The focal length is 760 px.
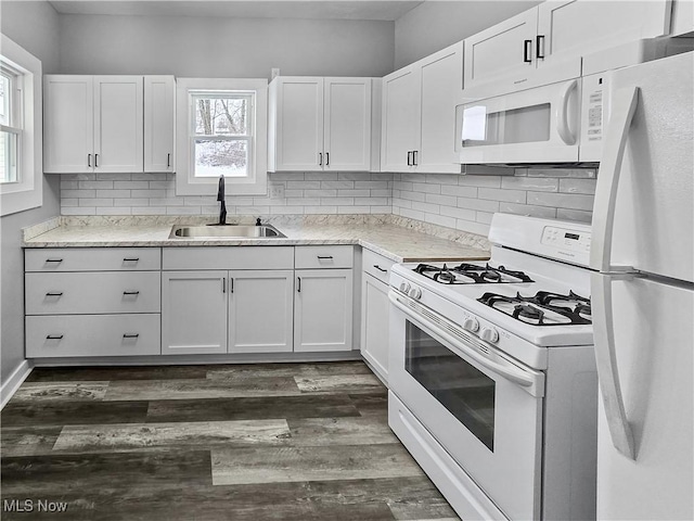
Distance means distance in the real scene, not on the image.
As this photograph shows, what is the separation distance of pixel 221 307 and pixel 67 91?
185cm

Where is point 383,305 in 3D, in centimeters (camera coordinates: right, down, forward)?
(21, 26, 439)

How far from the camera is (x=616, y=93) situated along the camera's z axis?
156 centimetres

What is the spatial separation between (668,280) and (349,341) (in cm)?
366

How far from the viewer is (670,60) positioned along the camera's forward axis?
143 cm

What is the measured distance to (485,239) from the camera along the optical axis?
4.22m

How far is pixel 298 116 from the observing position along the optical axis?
534 cm

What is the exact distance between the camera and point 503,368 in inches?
88.7

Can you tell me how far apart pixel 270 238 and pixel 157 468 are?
1970 mm

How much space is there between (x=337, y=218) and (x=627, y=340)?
4.44 m

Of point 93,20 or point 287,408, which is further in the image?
point 93,20

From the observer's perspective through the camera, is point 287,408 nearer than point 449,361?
No

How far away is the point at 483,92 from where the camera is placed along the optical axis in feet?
10.6

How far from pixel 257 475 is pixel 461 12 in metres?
2.98

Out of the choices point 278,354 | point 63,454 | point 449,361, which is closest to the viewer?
point 449,361

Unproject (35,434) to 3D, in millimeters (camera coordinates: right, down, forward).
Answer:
(-1504, 840, 3643)

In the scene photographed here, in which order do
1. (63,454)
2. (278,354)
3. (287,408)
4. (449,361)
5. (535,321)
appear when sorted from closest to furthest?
(535,321), (449,361), (63,454), (287,408), (278,354)

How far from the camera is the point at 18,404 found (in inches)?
162

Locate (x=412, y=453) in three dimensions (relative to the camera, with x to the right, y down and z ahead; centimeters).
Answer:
(29, 85, 334)

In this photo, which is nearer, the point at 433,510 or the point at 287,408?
the point at 433,510

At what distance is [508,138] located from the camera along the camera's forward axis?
3033 mm

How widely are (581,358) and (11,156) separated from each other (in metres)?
3.76

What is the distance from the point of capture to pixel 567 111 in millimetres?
2555
